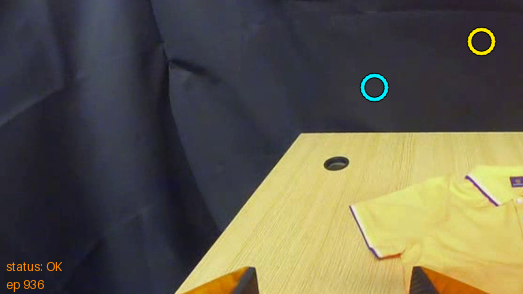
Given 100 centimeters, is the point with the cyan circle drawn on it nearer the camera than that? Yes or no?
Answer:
Yes
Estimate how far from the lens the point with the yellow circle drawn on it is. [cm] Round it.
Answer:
42 centimeters
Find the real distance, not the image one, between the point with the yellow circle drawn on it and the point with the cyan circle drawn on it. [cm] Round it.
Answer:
25 centimeters
